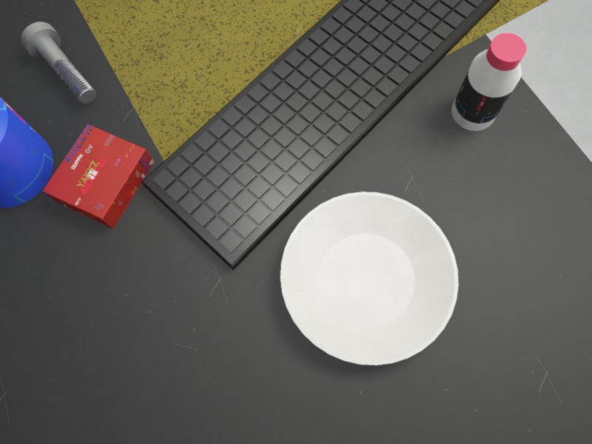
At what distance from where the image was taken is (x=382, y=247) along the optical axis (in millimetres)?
495

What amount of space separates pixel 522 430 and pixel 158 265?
35.9 cm

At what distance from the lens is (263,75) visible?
55.1 cm

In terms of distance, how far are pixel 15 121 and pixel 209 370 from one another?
0.940 feet

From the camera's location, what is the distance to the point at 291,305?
1.511 feet

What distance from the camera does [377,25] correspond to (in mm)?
564

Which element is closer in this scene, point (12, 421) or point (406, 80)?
point (12, 421)

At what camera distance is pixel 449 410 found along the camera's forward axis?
0.449m

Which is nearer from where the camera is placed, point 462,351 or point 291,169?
point 462,351

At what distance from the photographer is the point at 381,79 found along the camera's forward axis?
0.545m

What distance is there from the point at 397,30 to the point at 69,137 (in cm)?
36.9

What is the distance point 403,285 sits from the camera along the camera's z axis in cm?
48.3

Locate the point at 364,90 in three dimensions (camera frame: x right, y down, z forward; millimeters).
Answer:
(71, -136, 538)

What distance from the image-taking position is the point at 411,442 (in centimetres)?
44.2

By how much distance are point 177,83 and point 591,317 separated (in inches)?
18.68

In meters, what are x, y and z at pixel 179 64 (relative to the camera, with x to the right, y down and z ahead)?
(-0.130, -0.175, 0.577)
